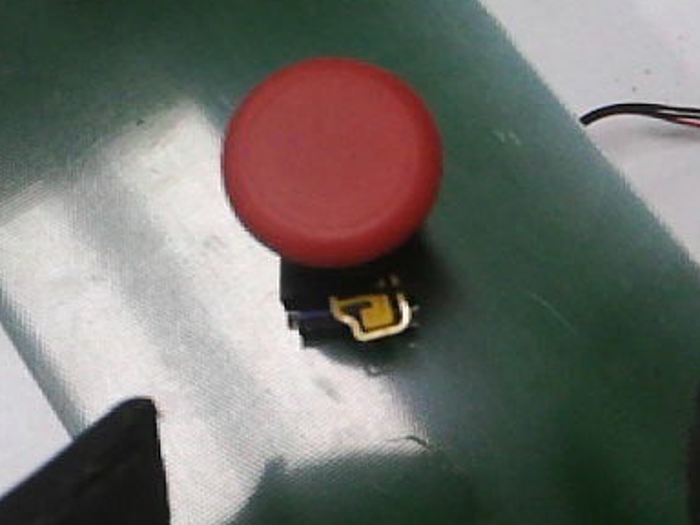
For the point at [332, 493] and the point at [352, 185], whose distance to the camera is larger?
(A) the point at [352, 185]
(B) the point at [332, 493]
B
Is the point at [401, 250] more remote from the camera than the point at [154, 500]?
(A) Yes
(B) No
A
By what amount is the point at [525, 247] deeper than the point at [237, 128]?
(A) 6cm
(B) 3cm
(C) 2cm
A
What is the distance between the point at [558, 321] and the point at [237, 128], measured point to point?
(A) 10cm
(B) 18cm
A
